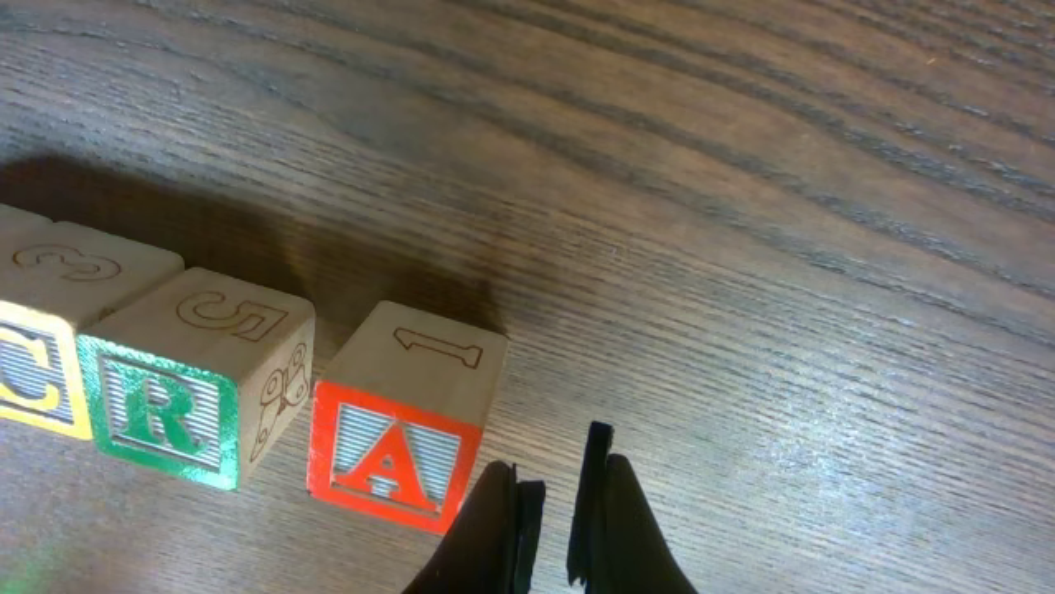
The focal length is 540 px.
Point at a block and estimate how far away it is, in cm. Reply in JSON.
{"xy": [404, 388], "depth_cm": 9.4}
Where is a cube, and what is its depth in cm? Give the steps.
Location: (78, 271)
Opposite edges: (44, 427), (97, 231)
Size in pixels = sqrt((97 - 44)^2 + (427 - 231)^2) = 203 px
Actual size: about 4.1 cm
Distance from the camera = focal length * actual size / size in pixels = 540 * 4.1 / 203 = 10.9 cm
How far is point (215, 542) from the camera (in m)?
0.16
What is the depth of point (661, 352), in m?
0.11
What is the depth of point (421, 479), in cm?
9.9
